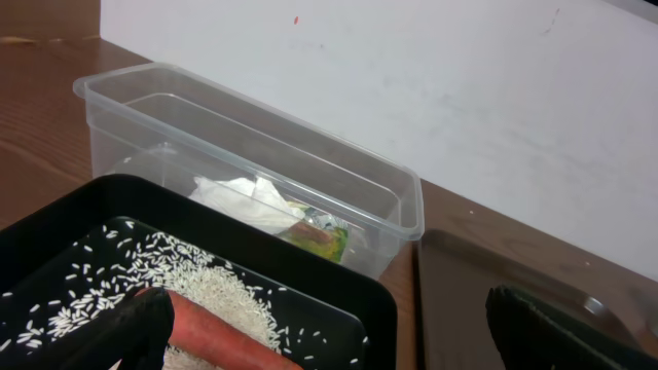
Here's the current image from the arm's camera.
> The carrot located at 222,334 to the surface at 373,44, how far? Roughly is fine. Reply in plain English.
Straight line: 48 centimetres.
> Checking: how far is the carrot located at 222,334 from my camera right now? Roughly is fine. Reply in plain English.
Roughly 22 centimetres from the viewpoint.
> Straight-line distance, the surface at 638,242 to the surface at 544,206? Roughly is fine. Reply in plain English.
Close to 19 centimetres.
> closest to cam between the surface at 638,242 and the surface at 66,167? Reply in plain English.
It's the surface at 66,167.
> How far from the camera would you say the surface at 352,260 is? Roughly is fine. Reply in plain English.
I'd say 32 centimetres.
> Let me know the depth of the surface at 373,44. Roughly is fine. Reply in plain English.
It's about 54 centimetres away.
